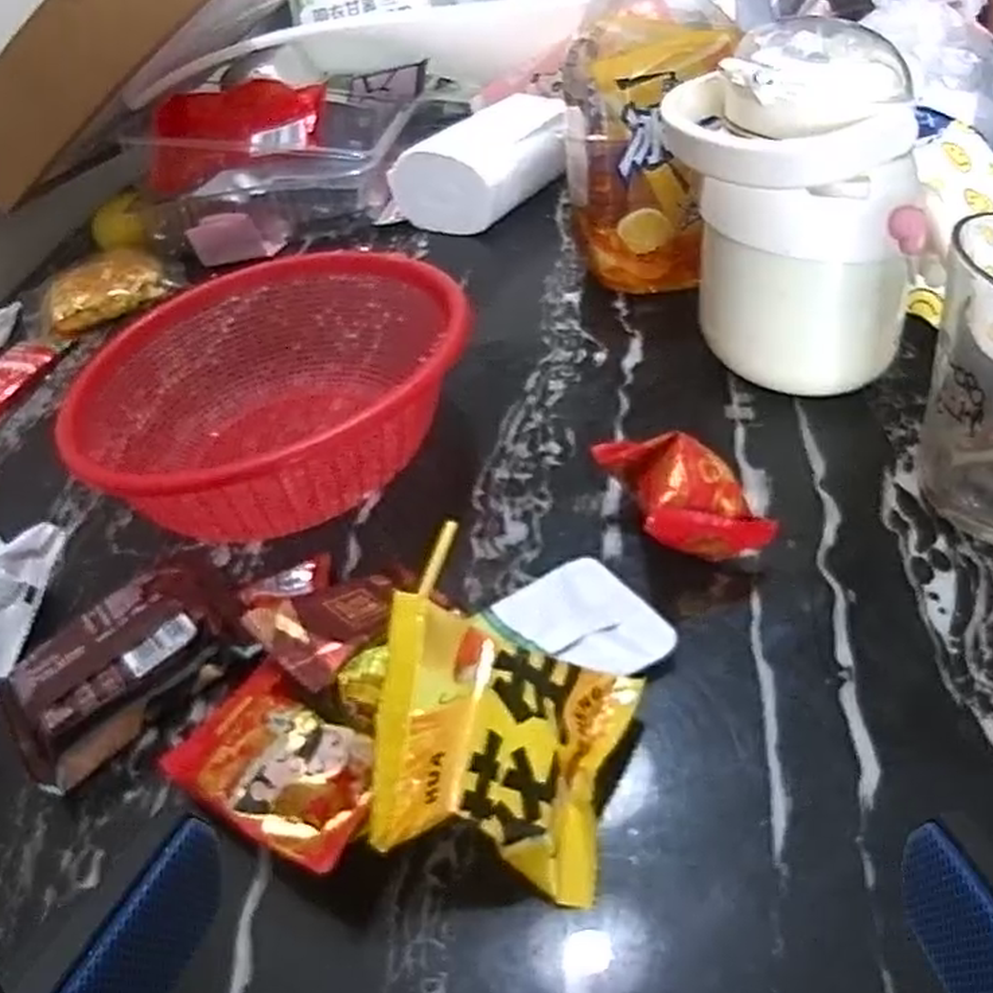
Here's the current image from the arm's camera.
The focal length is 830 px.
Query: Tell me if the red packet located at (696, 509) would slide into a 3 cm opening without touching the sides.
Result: No
